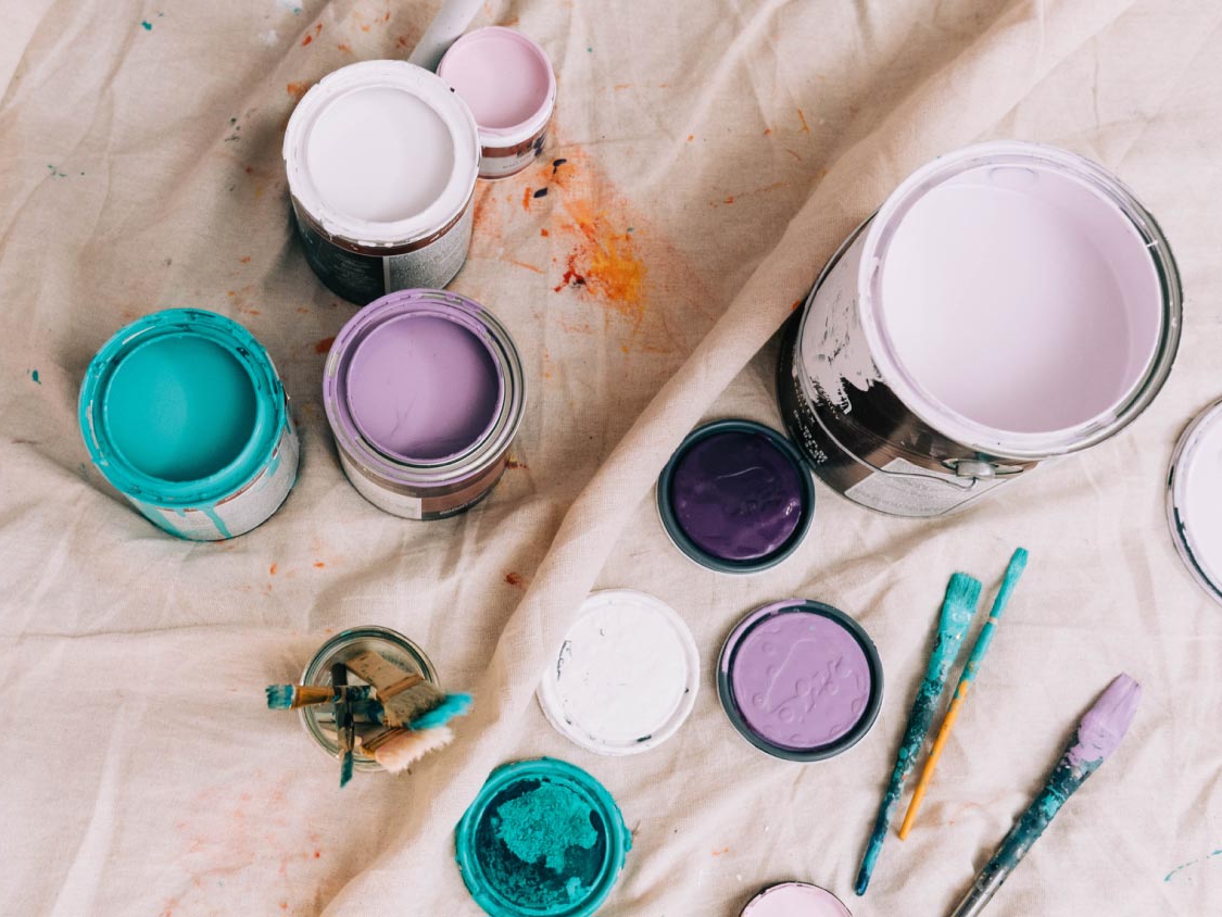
- Tell me if the teal paint can at (190, 424) would slide into a 30 cm opening without touching the sides.
- Yep
- Let me know the depth of the teal paint can at (190, 424). I need it in cm.
- 63.5 cm
- The lilac purple paint can at (423, 401): how wide, in cm?
- 10.8 cm
- How wide does the paint can with pale pink paint at (980, 331) measure, in cm?
- 16.2 cm
- What's the as-the-crow-flies distance from the lilac purple paint can at (423, 401) to the teal paint can at (190, 424), in cm?
- 12.3 cm
- How broad is the paint can lid with lilac paint at (801, 679), in cm?
- 10.0 cm
